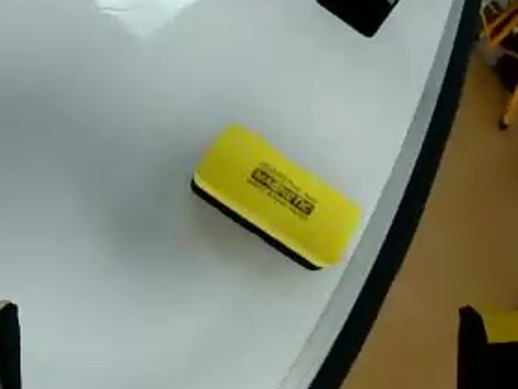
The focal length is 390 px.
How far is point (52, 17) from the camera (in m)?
0.303
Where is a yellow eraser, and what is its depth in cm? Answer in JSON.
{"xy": [243, 175], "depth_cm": 24.8}
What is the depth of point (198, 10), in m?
0.339
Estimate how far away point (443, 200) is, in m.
1.267
